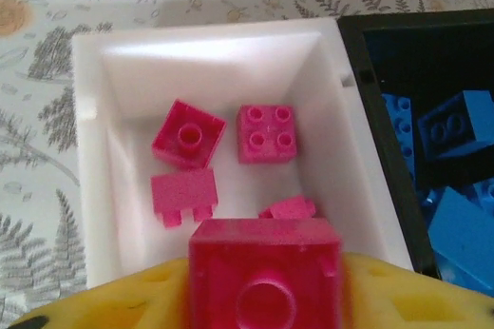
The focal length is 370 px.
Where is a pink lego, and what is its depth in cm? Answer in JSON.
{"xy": [265, 275], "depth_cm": 7.5}
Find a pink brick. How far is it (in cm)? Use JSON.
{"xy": [265, 127], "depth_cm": 21.5}
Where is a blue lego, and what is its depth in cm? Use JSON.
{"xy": [462, 127], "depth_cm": 21.9}
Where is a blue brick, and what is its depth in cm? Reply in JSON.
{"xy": [465, 237], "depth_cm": 16.9}
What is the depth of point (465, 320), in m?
0.060
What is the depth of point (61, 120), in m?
0.216
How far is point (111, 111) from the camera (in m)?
0.174
